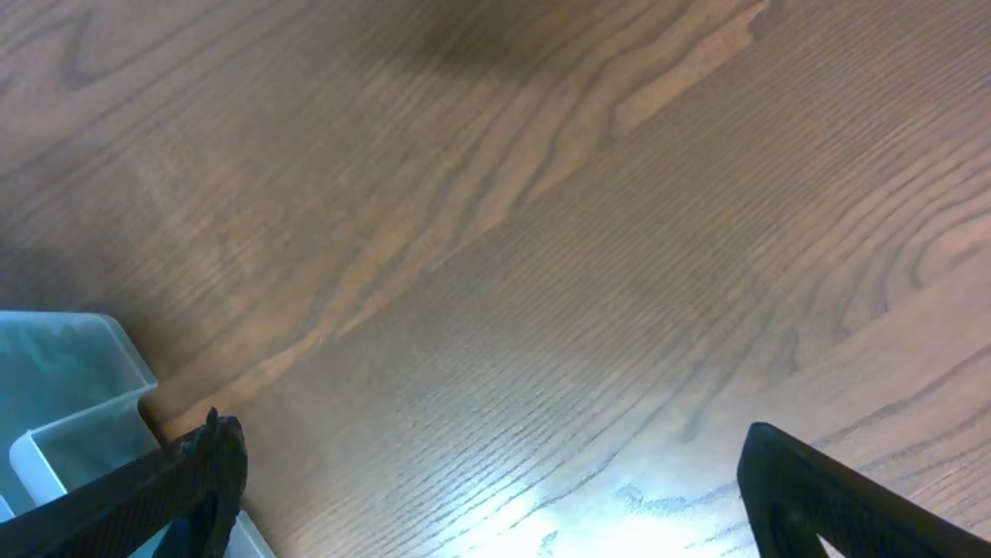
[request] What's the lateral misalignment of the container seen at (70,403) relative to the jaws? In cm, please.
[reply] Left: 23.9 centimetres.
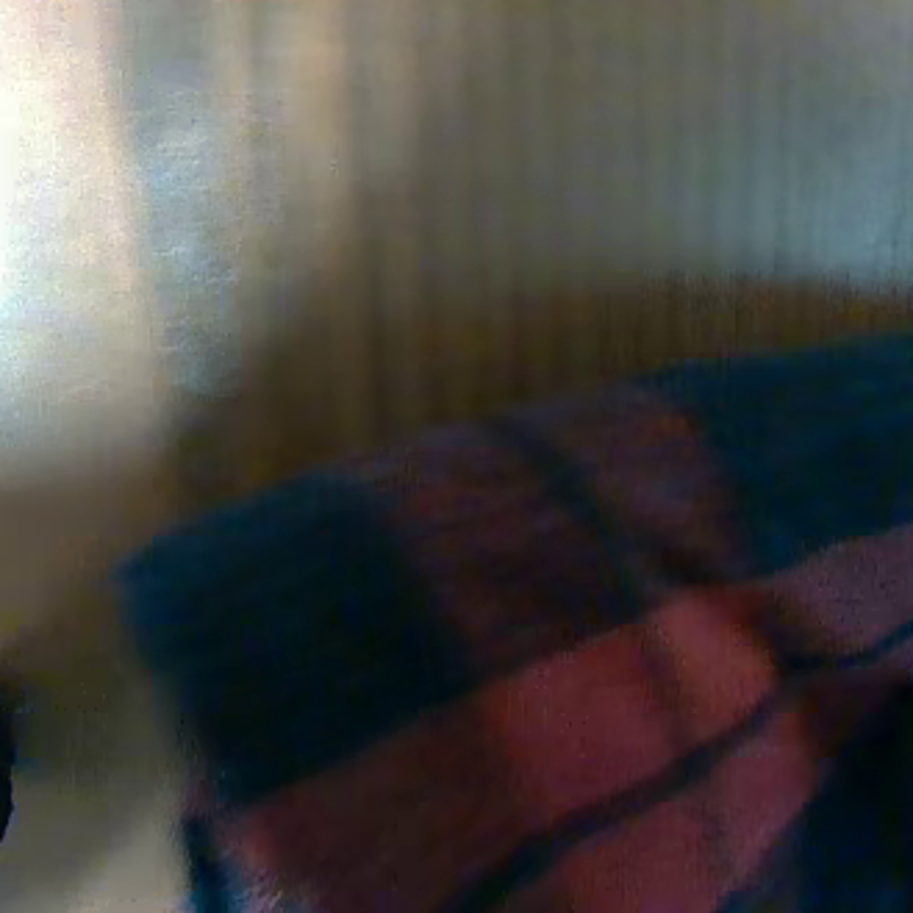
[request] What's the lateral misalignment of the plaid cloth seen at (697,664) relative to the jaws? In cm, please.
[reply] Right: 2.4 centimetres.
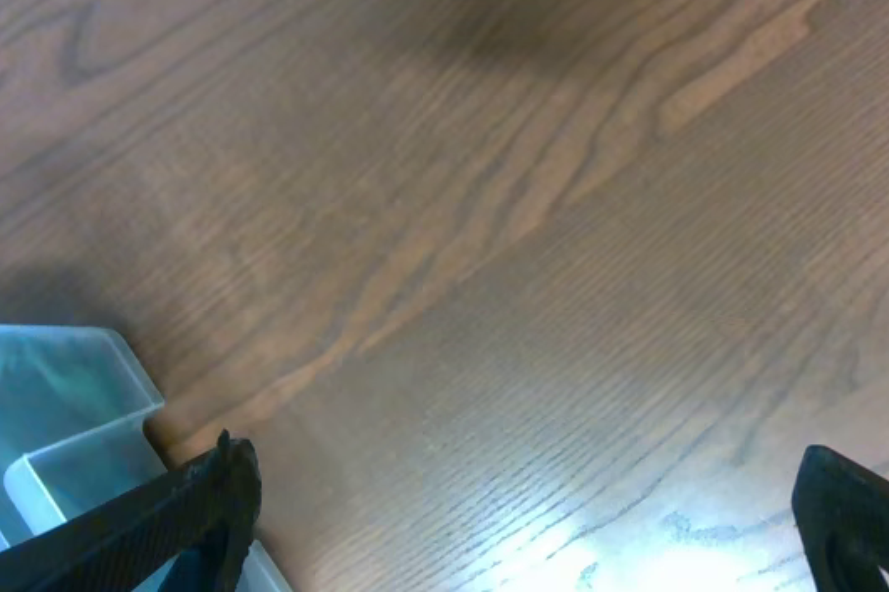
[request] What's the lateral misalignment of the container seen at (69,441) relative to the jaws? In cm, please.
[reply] Left: 23.0 centimetres.
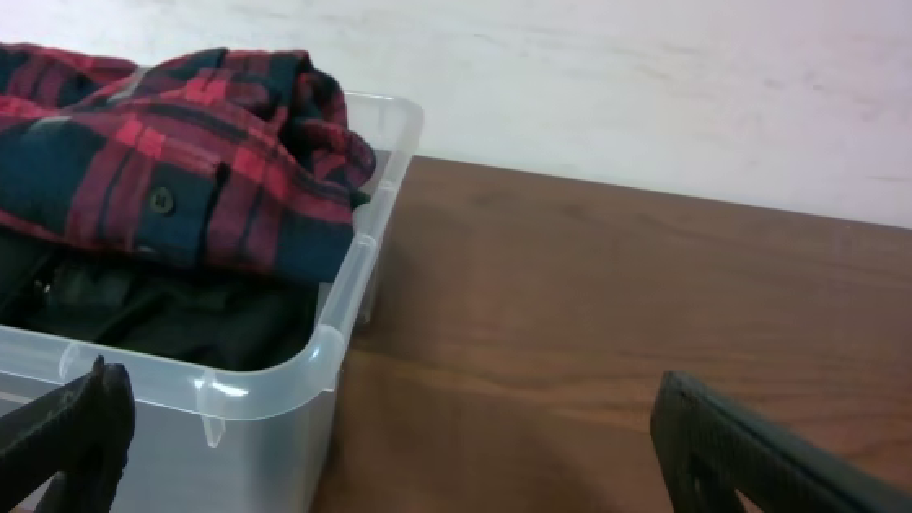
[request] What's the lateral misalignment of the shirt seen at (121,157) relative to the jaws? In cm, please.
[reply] Left: 10.7 centimetres.
